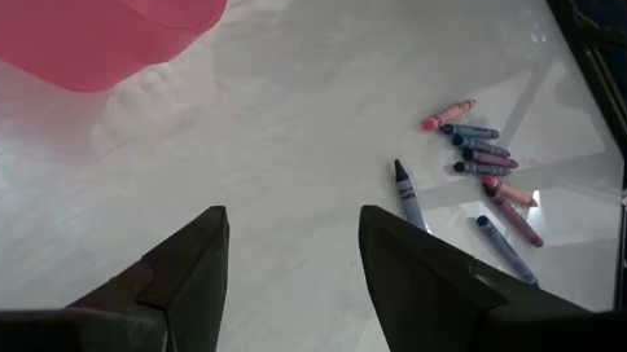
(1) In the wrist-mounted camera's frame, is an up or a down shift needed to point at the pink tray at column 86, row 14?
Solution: Up.
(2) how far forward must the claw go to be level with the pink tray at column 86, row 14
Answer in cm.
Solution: 1.9 cm.
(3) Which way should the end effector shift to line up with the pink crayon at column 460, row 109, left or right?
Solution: Right.
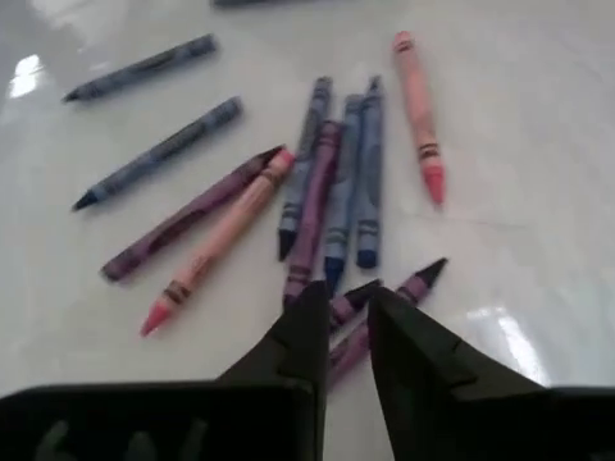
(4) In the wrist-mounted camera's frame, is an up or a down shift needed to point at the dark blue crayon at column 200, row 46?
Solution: Up.
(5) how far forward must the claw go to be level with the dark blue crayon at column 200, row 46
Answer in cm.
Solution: 15.1 cm.
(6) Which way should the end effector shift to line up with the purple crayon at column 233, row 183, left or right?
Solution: Left.
